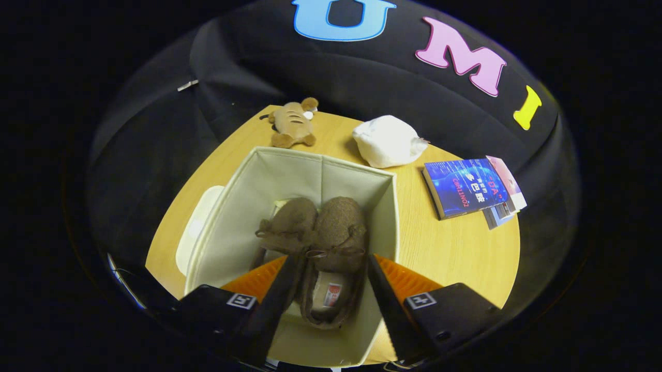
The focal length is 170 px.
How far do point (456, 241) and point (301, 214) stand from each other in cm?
37.9

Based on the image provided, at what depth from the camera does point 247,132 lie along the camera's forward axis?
501mm

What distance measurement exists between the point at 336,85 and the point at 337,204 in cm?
55.2

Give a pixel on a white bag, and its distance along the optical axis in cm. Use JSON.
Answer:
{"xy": [388, 140], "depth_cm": 35.6}

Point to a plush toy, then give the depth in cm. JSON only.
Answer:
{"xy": [294, 124], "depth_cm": 43.4}

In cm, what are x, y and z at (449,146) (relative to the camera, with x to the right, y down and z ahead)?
(50.7, -23.6, 60.8)

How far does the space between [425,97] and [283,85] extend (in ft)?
1.866

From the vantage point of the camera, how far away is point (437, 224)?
355 mm

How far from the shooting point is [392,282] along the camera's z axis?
0.296 feet

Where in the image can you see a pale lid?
[196,232]

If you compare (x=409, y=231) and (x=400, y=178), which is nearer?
(x=409, y=231)

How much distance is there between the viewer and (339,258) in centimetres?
19.0

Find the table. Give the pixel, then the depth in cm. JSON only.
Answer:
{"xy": [450, 248], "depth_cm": 32.0}

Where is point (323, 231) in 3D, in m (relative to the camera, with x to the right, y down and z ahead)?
(-0.015, 0.059, 0.216)

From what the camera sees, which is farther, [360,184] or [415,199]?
[415,199]

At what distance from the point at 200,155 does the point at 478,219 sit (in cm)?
123.8

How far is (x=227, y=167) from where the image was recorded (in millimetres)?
407

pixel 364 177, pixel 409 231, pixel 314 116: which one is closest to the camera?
pixel 364 177

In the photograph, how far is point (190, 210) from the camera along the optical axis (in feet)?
1.051

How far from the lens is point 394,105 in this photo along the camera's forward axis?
0.532 m

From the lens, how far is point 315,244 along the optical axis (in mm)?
204

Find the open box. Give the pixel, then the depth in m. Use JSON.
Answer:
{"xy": [227, 227], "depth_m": 0.174}
